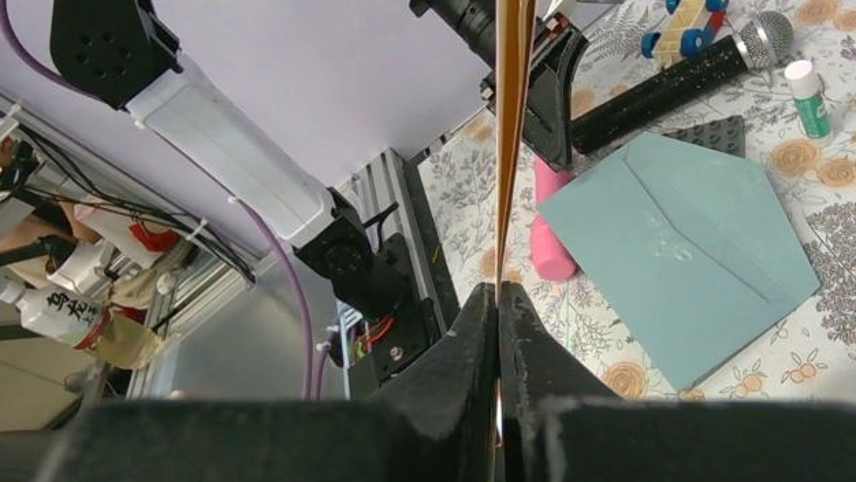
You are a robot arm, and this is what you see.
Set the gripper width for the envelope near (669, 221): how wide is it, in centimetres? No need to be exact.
16 cm.
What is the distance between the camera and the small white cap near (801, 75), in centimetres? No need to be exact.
43 cm.
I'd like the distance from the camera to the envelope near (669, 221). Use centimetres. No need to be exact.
50 cm.
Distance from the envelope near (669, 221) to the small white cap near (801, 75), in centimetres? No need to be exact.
15 cm.
